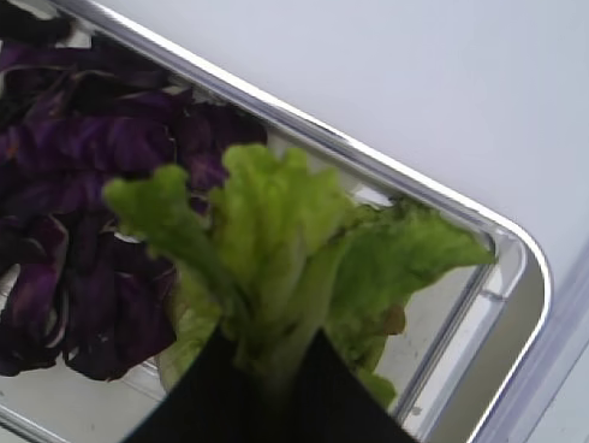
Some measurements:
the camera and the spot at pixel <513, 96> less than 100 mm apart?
no
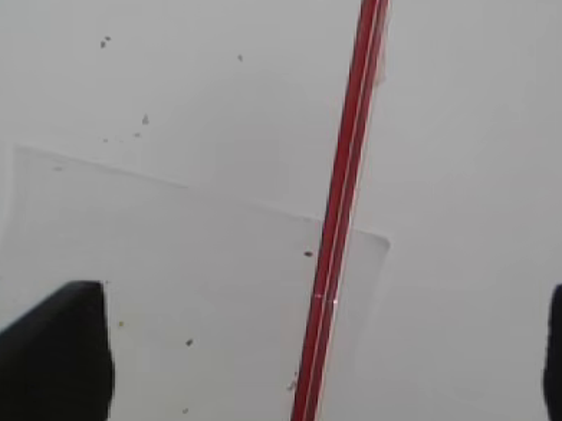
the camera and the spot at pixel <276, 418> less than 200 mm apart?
no
